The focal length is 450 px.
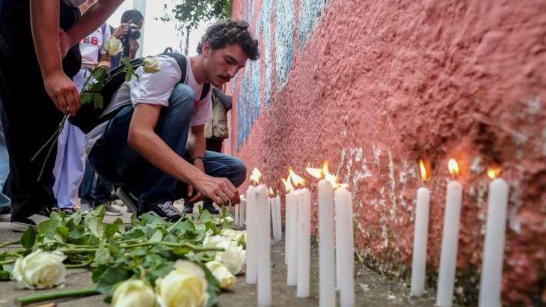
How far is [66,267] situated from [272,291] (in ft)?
1.91

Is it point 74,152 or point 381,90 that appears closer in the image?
point 381,90

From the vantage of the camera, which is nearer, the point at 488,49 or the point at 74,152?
the point at 488,49

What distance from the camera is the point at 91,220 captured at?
133cm

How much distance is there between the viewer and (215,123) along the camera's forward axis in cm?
491

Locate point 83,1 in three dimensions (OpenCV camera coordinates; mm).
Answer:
(-891, -712, 2114)

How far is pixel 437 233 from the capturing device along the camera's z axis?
98cm

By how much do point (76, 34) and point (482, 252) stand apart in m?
1.99

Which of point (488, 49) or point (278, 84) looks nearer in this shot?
point (488, 49)

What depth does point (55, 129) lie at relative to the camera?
7.25 feet

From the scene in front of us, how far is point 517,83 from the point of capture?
2.53 ft

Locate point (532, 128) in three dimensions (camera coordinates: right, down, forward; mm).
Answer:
(435, -42, 744)

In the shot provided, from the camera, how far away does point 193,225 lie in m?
1.52

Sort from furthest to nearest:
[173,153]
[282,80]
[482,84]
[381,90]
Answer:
1. [282,80]
2. [173,153]
3. [381,90]
4. [482,84]

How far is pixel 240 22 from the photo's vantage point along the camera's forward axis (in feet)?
9.29

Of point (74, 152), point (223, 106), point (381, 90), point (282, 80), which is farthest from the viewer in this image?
point (223, 106)

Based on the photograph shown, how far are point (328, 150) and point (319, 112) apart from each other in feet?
0.64

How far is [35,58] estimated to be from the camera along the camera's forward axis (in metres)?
2.00

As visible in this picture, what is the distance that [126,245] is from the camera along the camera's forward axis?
1186 mm

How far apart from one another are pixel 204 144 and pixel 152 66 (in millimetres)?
1273

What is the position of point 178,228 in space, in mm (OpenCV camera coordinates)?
(-308, 245, 1465)

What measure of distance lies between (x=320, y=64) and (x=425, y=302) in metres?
1.10

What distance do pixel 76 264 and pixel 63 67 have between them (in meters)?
1.28
